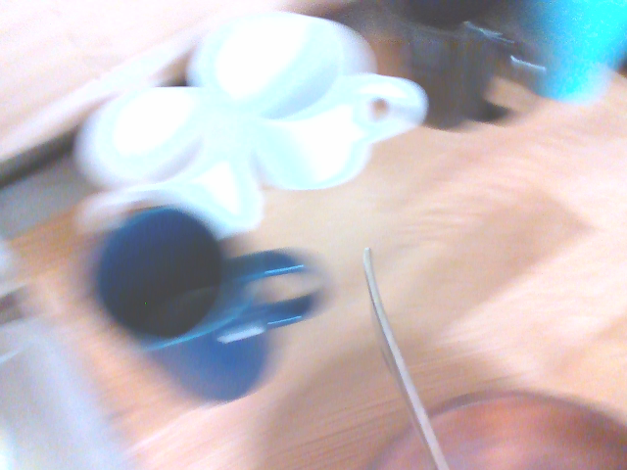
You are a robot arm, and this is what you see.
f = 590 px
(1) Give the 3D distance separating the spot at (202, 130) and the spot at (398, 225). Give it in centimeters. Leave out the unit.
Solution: 15
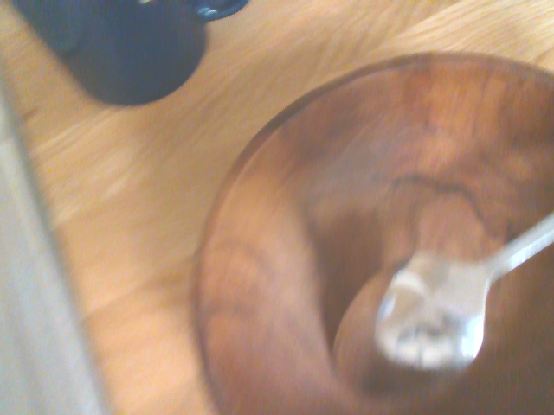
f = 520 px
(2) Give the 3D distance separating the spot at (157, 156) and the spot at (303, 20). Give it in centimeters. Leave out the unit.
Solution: 11
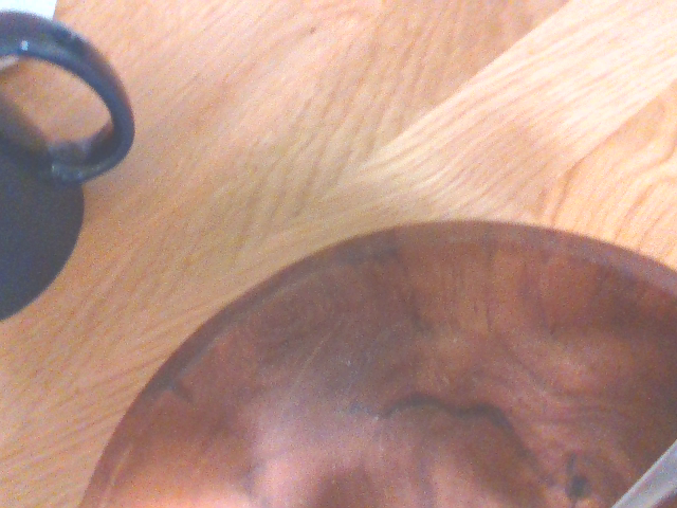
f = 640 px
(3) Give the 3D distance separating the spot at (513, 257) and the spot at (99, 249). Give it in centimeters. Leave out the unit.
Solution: 14
